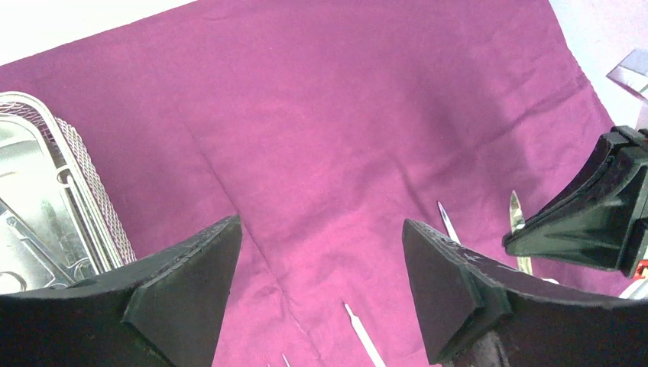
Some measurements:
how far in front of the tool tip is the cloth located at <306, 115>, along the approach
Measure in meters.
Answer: Around 0.228 m
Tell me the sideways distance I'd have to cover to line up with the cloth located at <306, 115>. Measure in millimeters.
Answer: Left: 20 mm
